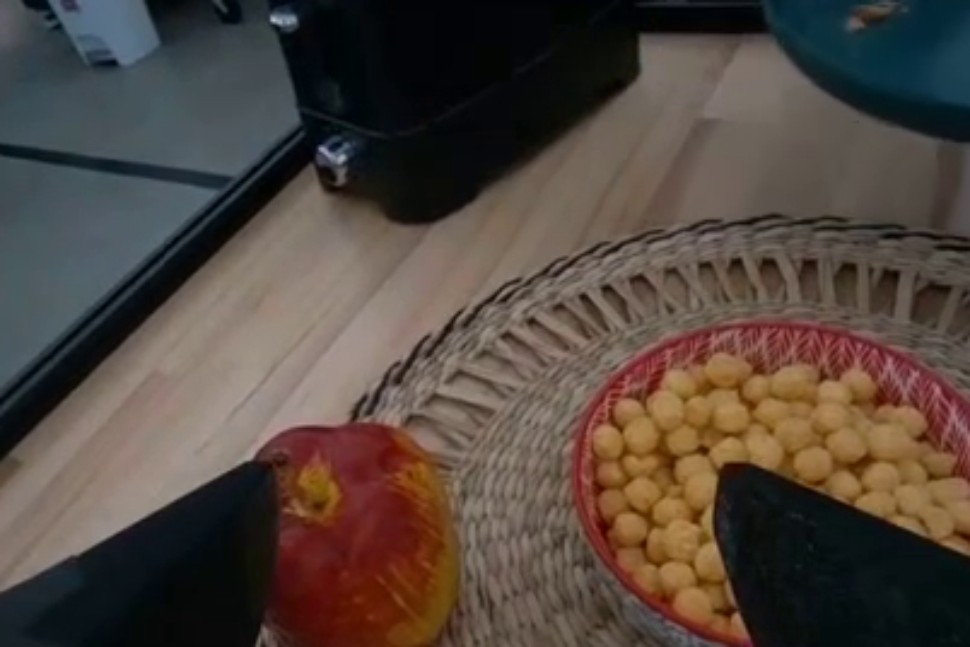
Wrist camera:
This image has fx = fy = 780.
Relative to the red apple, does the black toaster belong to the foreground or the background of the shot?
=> the background
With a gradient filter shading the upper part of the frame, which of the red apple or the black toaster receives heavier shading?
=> the black toaster
